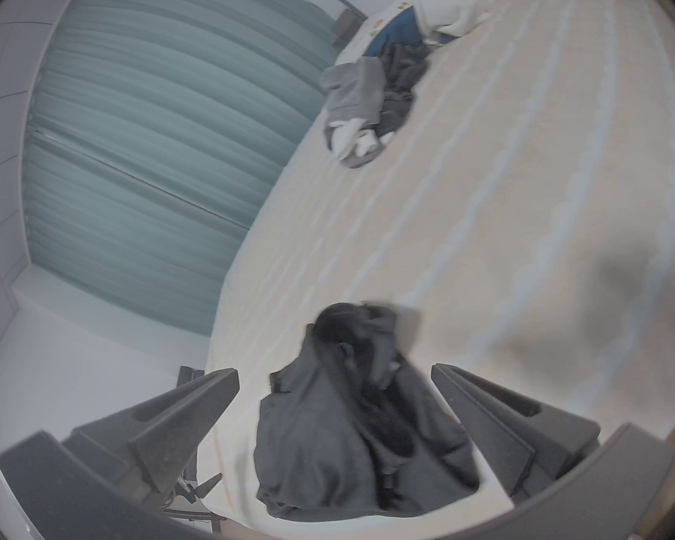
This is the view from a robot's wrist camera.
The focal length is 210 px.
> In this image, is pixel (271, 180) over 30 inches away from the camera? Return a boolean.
True
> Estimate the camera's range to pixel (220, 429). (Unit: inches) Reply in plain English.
The depth is 19.7 inches.
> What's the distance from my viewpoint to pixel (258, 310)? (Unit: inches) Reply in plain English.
21.7 inches.
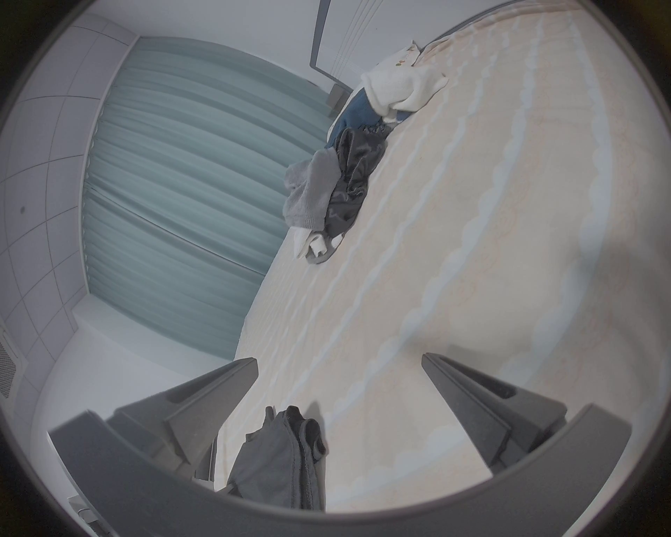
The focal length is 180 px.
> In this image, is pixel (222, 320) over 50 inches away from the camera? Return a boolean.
True
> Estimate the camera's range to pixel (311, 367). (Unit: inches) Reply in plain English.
The depth is 9.0 inches.
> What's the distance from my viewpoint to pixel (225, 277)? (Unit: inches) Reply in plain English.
65.1 inches.
